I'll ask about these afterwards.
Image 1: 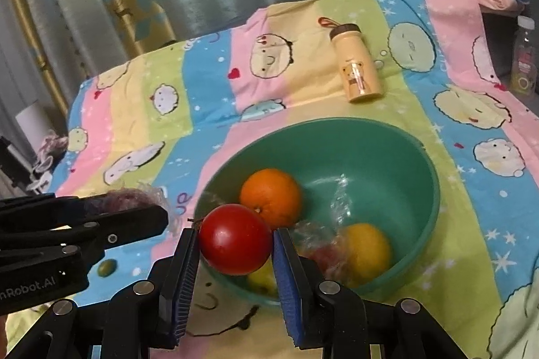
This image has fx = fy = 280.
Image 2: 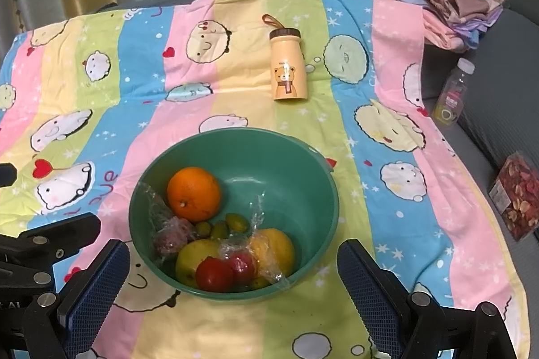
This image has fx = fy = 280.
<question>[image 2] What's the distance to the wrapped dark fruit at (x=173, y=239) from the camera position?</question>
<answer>Depth: 269mm.</answer>
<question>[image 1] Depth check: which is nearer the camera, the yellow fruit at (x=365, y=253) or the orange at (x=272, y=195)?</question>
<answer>The yellow fruit is closest.</answer>
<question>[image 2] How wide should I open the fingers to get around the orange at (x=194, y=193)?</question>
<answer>About 65mm, judging by the image.</answer>
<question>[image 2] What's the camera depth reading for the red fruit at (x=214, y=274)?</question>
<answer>Its depth is about 213mm.</answer>
